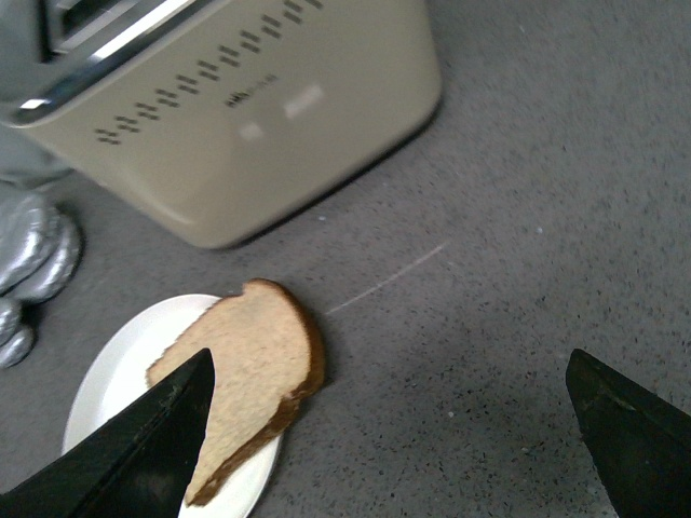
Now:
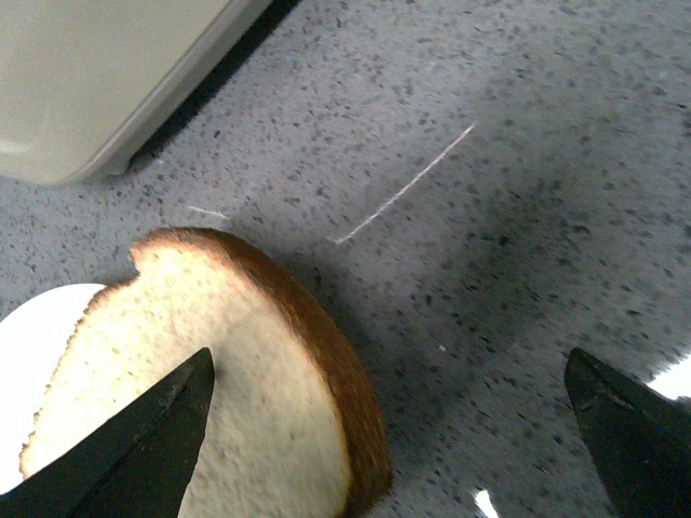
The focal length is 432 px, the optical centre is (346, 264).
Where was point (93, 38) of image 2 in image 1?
[250, 202]
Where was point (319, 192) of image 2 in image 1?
[320, 278]
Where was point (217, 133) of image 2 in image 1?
[281, 241]
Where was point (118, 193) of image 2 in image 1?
[222, 257]
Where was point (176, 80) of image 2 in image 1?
[271, 218]
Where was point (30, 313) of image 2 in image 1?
[170, 304]
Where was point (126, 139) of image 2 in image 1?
[241, 236]
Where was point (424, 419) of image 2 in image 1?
[342, 376]
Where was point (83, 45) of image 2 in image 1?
[245, 203]
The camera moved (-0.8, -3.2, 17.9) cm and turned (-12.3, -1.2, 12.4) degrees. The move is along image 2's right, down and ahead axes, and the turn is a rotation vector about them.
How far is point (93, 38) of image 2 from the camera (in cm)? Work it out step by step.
In image 1: (250, 202)
Lens distortion: small
With the camera's turn undone = (250, 202) rotated by (12.3, 1.2, -12.4) degrees = (233, 127)
Parallax in x = 233 − 93 = 140 px
Pixels from centre = 233 − 346 = -113 px
Depth = (focal length × move right − pixels from centre × move ahead) ÷ parallax = (432 × (-0.8) − (-113) × 17.9) ÷ 140 = (-345.6 − (-2022.7)) ÷ 140 = 1677.1 ÷ 140 = 12.0 cm
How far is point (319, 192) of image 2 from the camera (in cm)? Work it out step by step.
In image 1: (320, 278)
Lens distortion: small
With the camera's turn undone = (320, 278) rotated by (12.3, 1.2, -12.4) degrees = (322, 190)
Parallax in x = 322 − 319 = 3 px, too small to triangulate
Estimated depth ≈ 13.8 cm
